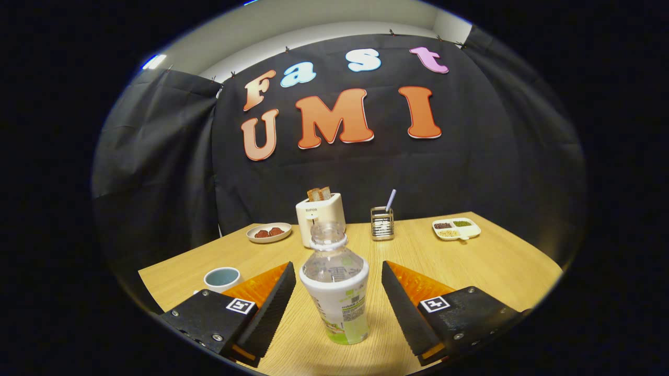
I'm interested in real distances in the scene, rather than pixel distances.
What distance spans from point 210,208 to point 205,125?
0.684m

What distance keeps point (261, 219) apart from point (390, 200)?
0.698m

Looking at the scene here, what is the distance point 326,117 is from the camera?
0.658 meters

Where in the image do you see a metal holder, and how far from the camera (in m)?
[382,223], 0.517 m

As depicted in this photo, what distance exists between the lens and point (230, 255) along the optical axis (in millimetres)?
453

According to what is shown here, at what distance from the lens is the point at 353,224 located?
2.235ft

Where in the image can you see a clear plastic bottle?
(336, 290)

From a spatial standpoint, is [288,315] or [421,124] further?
[421,124]

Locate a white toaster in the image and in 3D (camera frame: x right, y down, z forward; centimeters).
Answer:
(320, 216), at (-5.4, 7.5, 49.4)

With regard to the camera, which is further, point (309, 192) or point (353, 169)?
point (353, 169)

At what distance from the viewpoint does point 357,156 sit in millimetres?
662

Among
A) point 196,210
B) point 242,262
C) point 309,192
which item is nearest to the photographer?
point 242,262

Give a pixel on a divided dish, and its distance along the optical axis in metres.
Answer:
(457, 228), 0.427 metres

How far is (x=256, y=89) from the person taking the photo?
0.774m

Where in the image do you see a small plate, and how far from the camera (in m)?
(268, 232), 0.622 m

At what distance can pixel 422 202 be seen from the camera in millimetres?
639

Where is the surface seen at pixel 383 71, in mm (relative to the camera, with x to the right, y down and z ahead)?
(210, -656, 574)

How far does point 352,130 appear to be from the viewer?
643 millimetres

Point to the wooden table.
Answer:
[486, 261]

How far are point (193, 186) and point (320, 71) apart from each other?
3.509 ft

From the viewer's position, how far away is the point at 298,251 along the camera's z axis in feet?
1.579

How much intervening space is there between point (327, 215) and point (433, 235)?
33.4 cm

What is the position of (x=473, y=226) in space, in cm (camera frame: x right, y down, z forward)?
(42.7, 11.5, 40.8)
